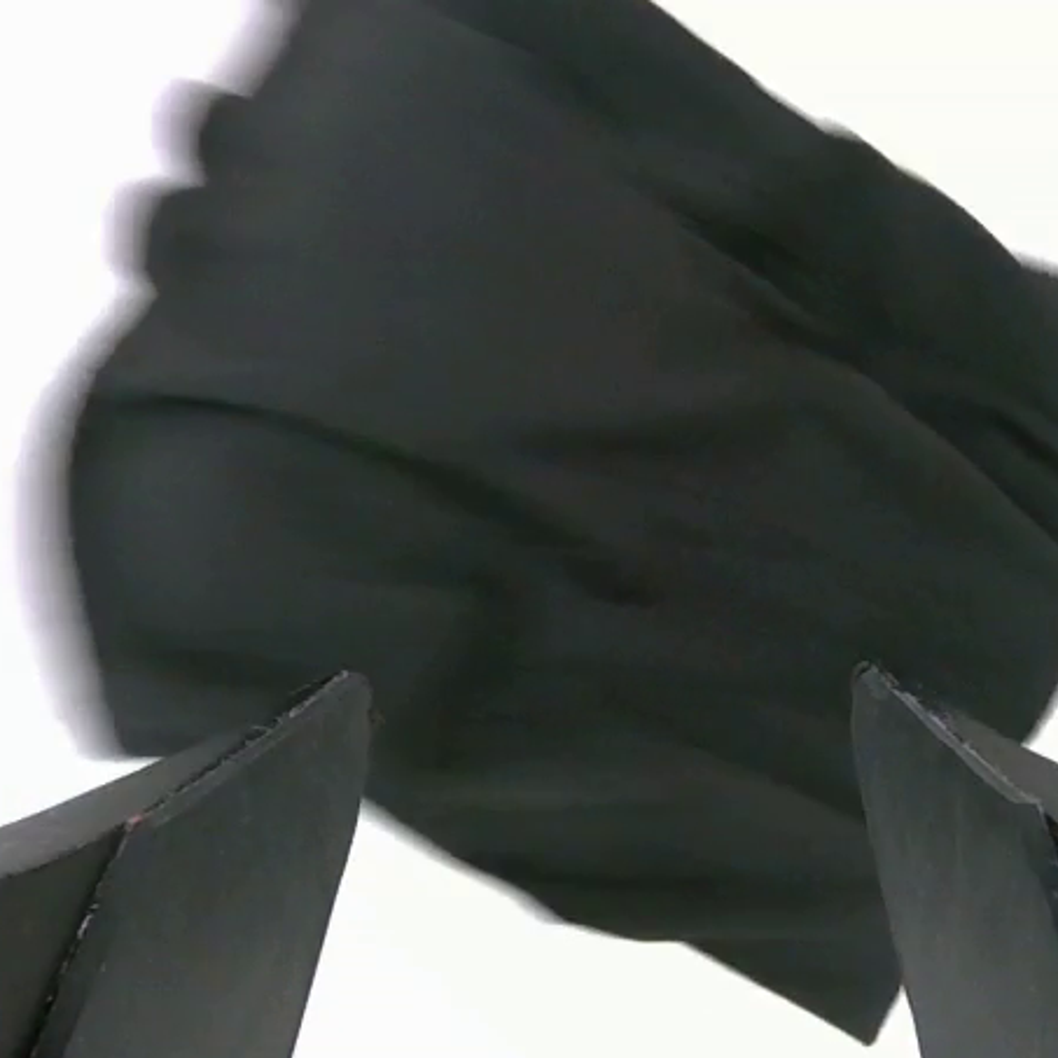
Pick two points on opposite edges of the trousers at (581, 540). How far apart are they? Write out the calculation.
Real span ≈ 26.4 cm
Edge pixels: (458, 859), (759, 86)
Span in pixels = sqrt((759 - 458)^2 + (859 - 86)^2) = 830 px
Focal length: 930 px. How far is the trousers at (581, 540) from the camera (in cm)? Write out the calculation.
Depth = focal length * real span / span in pixels = 930 * 26.4 / 830 = 29.6 cm
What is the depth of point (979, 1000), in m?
0.09
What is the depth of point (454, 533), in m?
0.28
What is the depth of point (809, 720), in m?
0.30
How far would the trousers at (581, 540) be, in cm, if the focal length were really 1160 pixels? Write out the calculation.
Depth = focal length * real span / span in pixels = 1160 * 26.4 / 830 = 36.9 cm
